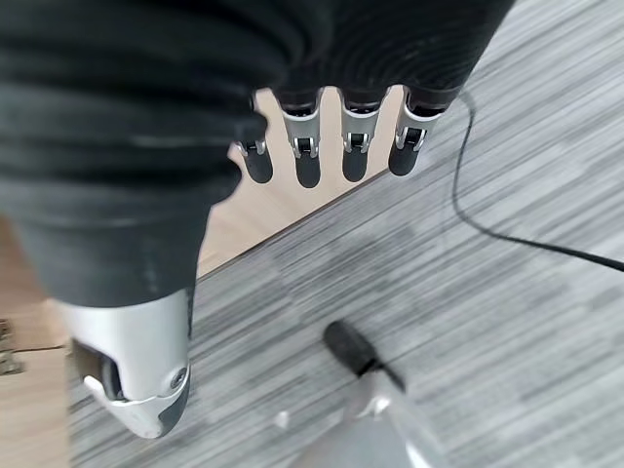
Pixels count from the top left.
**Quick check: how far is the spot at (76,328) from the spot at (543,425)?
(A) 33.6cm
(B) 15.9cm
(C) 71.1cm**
C

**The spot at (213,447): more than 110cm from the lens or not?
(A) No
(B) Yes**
A

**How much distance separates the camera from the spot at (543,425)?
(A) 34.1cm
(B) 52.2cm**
B

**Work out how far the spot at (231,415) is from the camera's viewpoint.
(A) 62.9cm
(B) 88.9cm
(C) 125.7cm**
A

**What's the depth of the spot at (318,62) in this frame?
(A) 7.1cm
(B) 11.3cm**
A

